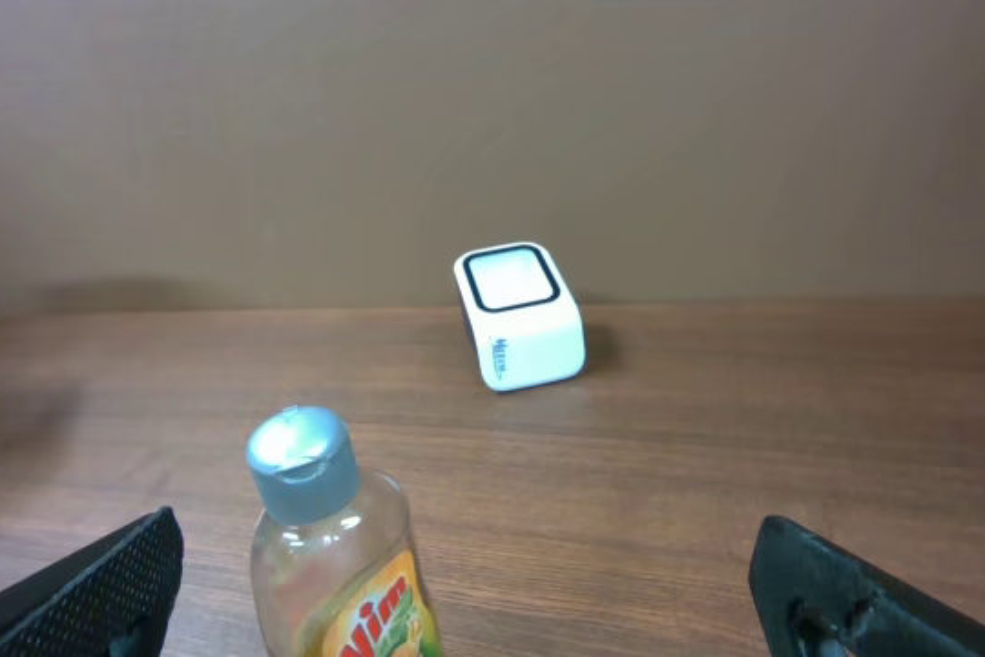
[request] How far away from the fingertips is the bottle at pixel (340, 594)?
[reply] Approx. 111 mm.
